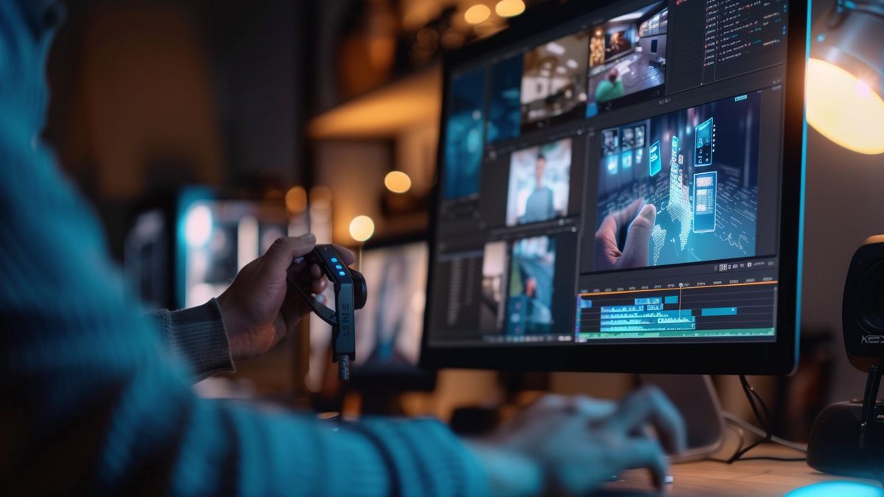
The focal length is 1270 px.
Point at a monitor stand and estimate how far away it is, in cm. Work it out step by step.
Pixel: (693, 411)
Edge pixels: (675, 374), (714, 452)
Apparent size = √((714 - 675)² + (452 - 374)²) = 87 px
True size ≈ 12.0 cm
Distance = focal length · true size / apparent size = 1270 · 12.0 / 87 = 175.2 cm
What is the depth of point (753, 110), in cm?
147.2
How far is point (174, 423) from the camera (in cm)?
104.9
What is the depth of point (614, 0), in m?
1.664
